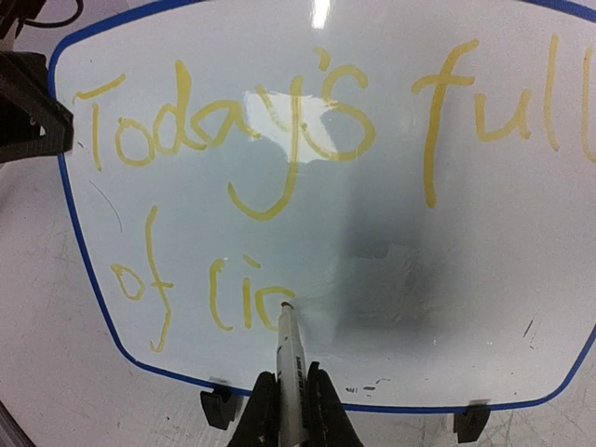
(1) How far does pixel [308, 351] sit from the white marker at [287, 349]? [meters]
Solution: Roughly 0.056 meters.
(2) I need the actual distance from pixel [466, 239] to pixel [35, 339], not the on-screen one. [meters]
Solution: Somewhere around 0.376 meters.
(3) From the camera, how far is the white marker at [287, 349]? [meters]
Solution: Its depth is about 0.102 meters.
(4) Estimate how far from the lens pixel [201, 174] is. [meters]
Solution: Close to 0.127 meters.
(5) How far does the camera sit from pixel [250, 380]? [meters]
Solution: 0.171 meters from the camera.
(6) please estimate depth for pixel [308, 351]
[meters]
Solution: Estimated at 0.152 meters.
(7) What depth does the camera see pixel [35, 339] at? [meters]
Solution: It's roughly 0.246 meters from the lens.
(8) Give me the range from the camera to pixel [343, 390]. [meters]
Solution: Looks like 0.159 meters.
